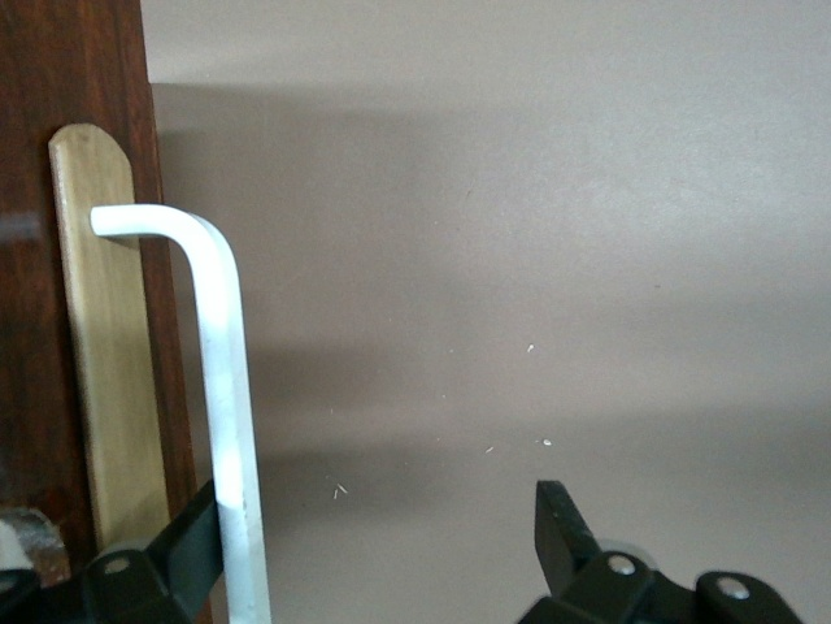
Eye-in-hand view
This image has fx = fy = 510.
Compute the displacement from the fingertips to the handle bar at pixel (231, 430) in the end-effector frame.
37 mm left / 36 mm up / 33 mm back

